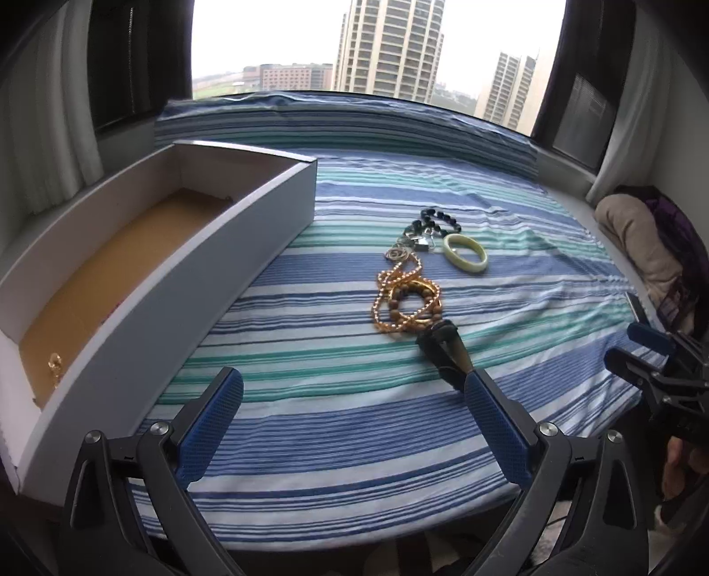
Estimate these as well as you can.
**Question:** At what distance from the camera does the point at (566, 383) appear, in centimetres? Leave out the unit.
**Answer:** 25.8

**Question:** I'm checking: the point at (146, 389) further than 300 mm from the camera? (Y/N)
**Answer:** N

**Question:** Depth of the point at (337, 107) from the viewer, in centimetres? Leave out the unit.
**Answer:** 58.0

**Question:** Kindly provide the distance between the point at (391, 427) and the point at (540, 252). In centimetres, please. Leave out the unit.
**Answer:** 44.9

